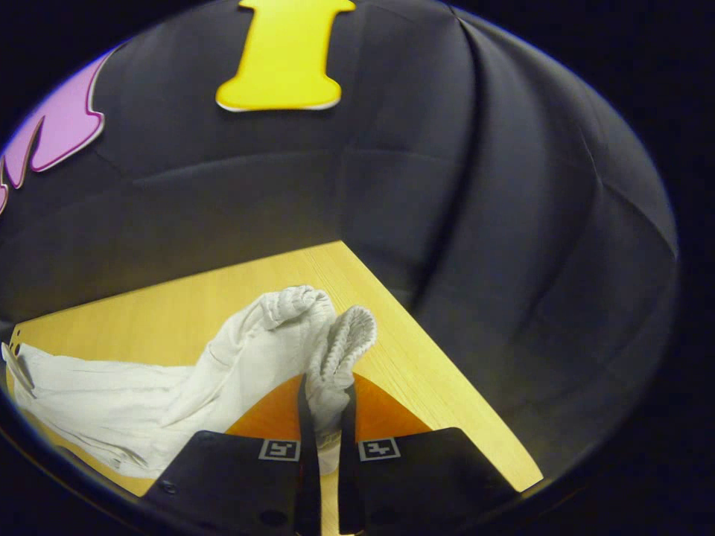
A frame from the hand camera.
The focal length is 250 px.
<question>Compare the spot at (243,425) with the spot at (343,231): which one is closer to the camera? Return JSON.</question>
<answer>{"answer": "spot at (243,425)"}</answer>
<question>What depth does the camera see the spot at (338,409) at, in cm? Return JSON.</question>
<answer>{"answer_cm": 10.6}</answer>
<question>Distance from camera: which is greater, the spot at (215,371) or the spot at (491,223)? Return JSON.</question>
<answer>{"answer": "spot at (491,223)"}</answer>
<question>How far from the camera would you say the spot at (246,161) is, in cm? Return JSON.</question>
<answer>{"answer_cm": 27.0}</answer>
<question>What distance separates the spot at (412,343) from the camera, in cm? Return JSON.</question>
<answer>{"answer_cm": 27.7}</answer>
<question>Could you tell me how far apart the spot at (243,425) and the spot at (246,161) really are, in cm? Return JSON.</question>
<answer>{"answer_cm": 33.1}</answer>
